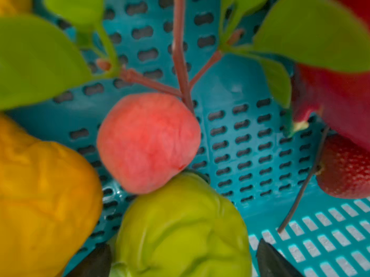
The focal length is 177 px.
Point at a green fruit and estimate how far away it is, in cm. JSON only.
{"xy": [185, 262], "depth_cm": 7.2}
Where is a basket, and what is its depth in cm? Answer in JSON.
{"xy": [228, 187], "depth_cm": 12.3}
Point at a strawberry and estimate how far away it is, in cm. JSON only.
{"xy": [355, 169], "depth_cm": 9.7}
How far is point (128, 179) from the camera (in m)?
0.07
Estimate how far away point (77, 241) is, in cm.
6.8
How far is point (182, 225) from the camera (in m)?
0.07
